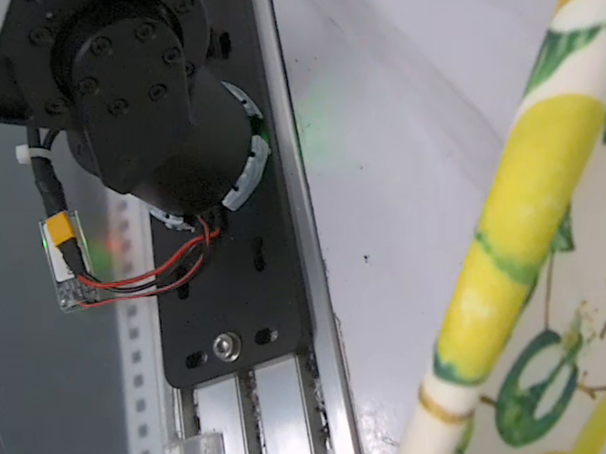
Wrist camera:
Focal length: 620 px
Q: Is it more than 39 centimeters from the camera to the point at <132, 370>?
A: No
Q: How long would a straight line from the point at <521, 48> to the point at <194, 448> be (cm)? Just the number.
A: 22.0
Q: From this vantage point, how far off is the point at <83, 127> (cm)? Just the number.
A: 21.2
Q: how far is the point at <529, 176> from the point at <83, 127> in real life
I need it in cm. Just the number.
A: 17.8
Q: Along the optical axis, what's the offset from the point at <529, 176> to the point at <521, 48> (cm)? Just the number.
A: 20.0
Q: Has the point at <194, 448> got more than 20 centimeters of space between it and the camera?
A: Yes
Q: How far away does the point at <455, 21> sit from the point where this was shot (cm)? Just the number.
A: 28.3
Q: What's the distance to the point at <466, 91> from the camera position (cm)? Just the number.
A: 27.1
